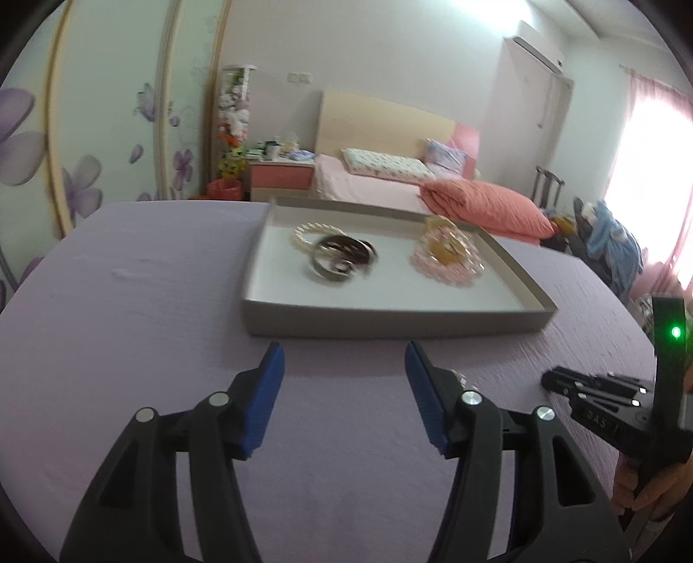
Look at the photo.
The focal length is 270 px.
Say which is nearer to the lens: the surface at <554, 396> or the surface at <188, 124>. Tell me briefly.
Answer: Should be the surface at <554, 396>.
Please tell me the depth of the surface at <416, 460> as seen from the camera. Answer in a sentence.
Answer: It's 134 mm away.
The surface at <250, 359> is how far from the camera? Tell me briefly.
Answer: Looks like 175 mm.
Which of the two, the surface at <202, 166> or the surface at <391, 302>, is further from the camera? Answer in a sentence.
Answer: It would be the surface at <202, 166>.
